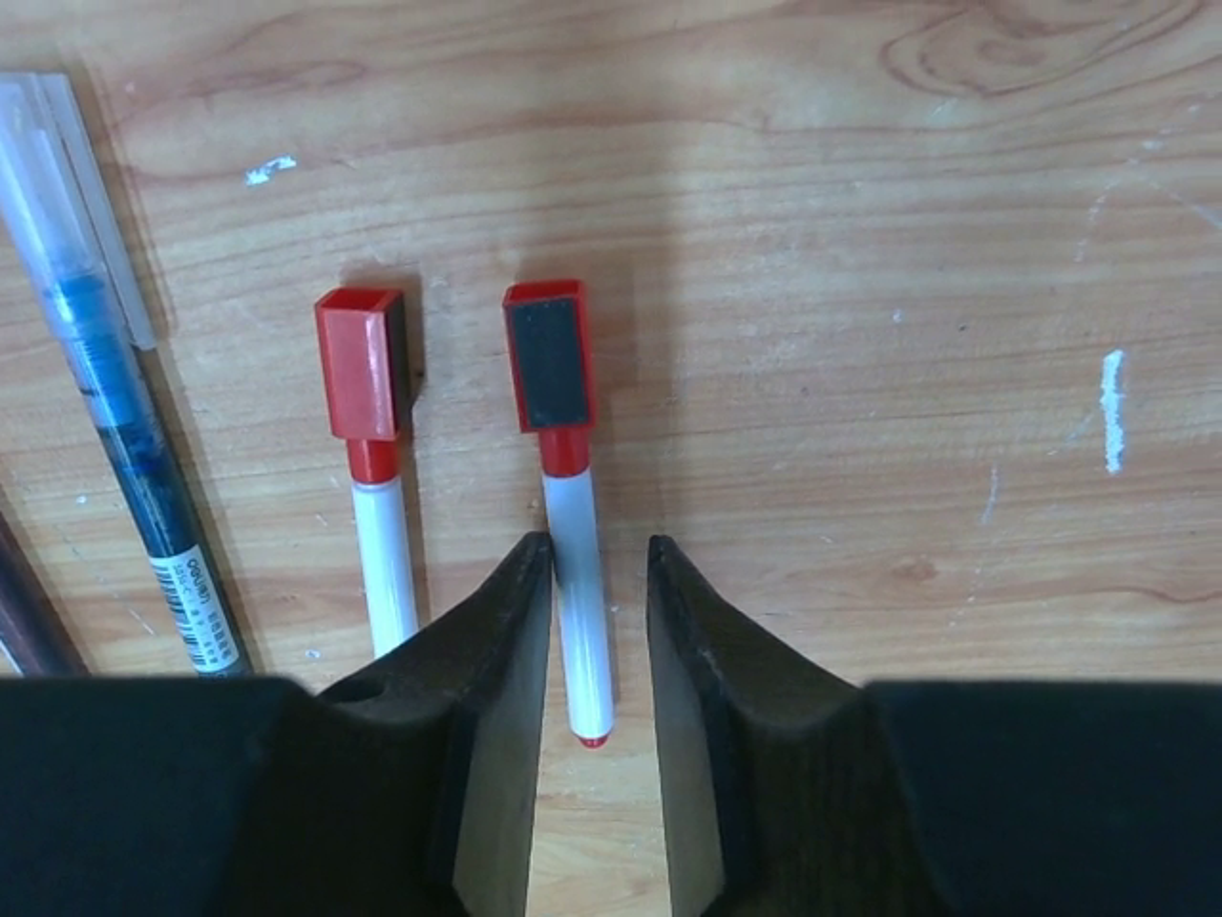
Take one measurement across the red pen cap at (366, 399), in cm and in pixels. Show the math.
Real span ≈ 3.4 cm
Opposite edges: (357, 289), (374, 481)
Span in the image = sqrt((374 - 357)^2 + (481 - 289)^2) = 193 px
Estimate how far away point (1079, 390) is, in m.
0.137
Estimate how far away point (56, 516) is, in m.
0.150
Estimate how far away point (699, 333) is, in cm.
13.2
